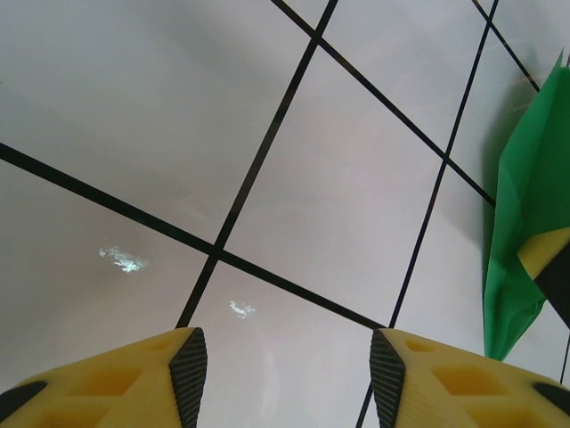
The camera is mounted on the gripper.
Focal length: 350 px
(1) Teleop check — nudging the hand 6 centimetres forward, would it still be short of the green paper located at (533, 186)?
Solution: Yep
(2) Is the green paper located at (533, 186) found on the right side of the jaws from the camera's view?
Solution: Yep
